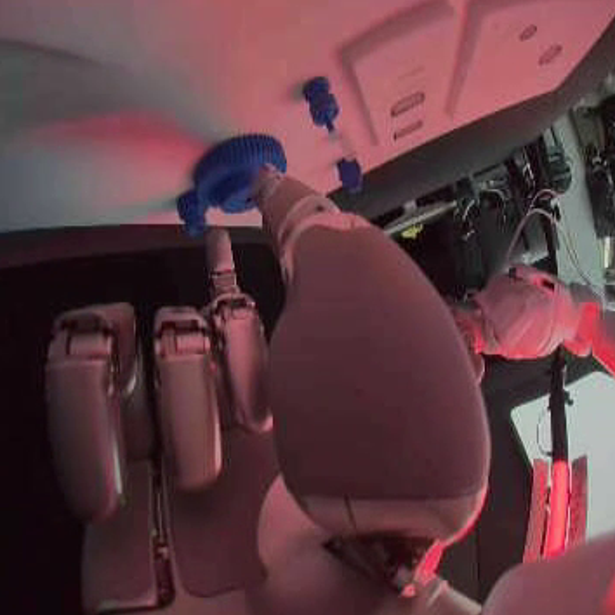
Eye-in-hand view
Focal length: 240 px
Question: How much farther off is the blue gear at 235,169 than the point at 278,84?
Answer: 3.1 centimetres

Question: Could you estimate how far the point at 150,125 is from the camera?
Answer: 6.9 centimetres

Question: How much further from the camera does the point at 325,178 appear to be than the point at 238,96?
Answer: 13.1 centimetres

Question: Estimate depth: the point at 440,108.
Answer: 13.3 centimetres

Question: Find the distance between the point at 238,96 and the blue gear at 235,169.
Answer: 3.7 centimetres

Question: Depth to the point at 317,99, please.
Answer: 9.0 centimetres

